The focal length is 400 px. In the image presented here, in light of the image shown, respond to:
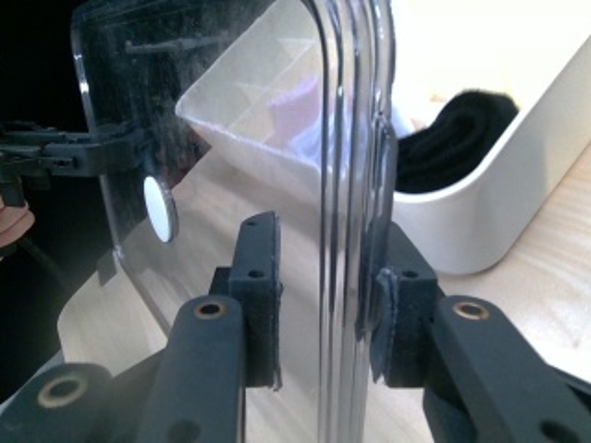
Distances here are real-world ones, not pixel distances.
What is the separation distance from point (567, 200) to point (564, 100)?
0.190ft

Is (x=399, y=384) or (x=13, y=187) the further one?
(x=13, y=187)

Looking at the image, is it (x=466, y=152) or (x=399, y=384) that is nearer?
(x=399, y=384)

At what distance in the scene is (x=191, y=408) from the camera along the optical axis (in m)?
0.05

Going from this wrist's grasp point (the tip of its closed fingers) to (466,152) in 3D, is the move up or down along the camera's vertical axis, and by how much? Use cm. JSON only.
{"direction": "up", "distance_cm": 3.4}

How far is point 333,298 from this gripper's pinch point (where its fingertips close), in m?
0.03

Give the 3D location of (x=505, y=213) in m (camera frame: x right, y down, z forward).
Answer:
(0.094, -0.004, 0.184)

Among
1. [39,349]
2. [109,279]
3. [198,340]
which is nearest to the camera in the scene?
[198,340]

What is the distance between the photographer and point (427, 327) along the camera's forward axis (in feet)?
0.25

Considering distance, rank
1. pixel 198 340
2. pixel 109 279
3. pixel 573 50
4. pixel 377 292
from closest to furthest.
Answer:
1. pixel 198 340
2. pixel 377 292
3. pixel 573 50
4. pixel 109 279

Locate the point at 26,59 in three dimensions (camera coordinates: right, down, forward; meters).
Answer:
(-0.646, -0.389, 0.931)

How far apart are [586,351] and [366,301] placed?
0.14m

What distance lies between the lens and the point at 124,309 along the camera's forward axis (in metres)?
0.34

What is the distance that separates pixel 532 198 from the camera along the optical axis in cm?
19.8

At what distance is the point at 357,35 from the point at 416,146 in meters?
0.12

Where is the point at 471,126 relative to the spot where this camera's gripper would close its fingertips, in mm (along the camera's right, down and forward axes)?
(69, -46, 56)

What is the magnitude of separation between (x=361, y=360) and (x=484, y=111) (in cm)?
12.7

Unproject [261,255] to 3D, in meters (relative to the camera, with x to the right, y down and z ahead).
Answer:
(-0.007, 0.007, 0.085)

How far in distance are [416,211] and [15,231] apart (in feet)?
1.08

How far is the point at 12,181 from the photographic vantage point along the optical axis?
281mm

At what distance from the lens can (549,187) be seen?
0.21 meters

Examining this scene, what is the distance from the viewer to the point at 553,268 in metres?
0.19

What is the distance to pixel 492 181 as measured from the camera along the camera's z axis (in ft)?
0.53

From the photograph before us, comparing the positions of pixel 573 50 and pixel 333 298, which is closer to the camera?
pixel 333 298

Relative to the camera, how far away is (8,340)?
47.26 inches

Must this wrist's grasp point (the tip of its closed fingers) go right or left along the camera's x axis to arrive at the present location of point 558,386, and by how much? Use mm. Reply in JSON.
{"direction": "right", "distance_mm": 30}

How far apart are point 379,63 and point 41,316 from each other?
1471 mm
